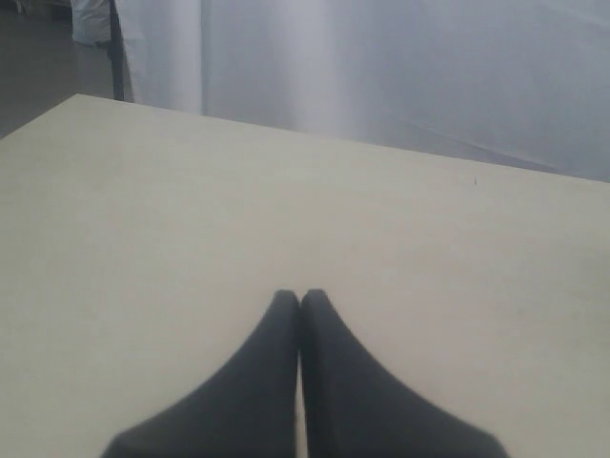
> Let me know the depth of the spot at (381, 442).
54 mm.
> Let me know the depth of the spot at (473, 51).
908 mm.
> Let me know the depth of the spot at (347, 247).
471 mm.
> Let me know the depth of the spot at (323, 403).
69 mm.
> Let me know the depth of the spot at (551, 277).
484 mm.
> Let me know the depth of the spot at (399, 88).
942 mm.
